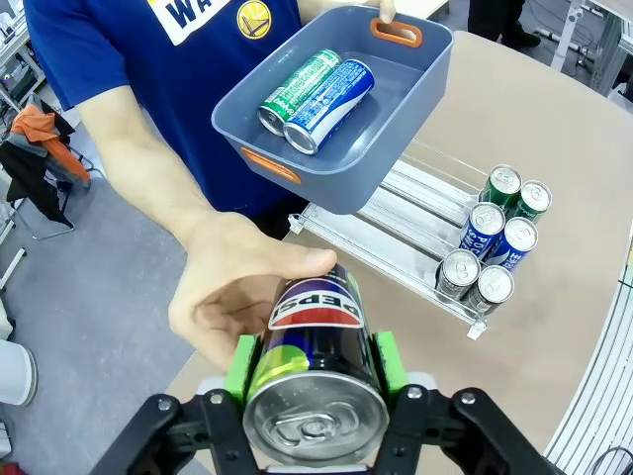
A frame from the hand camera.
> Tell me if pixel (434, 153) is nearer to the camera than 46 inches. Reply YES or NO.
YES
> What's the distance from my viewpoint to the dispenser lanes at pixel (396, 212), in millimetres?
629 millimetres
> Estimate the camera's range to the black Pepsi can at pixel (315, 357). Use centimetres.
10 centimetres
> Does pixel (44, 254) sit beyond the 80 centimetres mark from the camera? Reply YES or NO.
YES
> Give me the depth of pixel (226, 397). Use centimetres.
10 centimetres
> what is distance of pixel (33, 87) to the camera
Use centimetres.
291 centimetres
